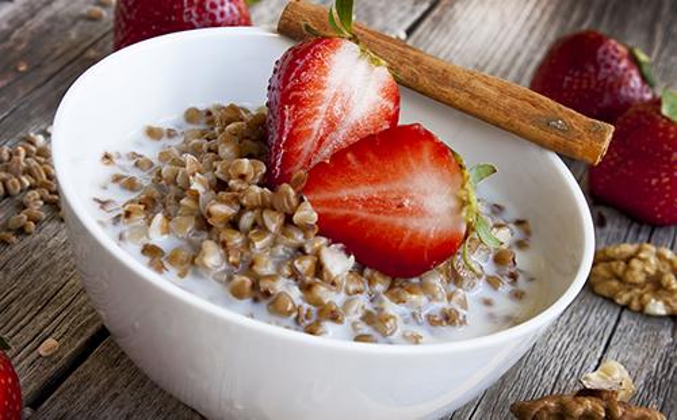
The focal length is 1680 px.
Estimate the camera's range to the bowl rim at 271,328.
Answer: About 14.8 inches
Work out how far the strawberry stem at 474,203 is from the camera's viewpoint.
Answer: About 16.4 inches
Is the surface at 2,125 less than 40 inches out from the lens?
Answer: Yes
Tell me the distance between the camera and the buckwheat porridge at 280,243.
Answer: About 16.1 inches
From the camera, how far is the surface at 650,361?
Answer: About 19.1 inches
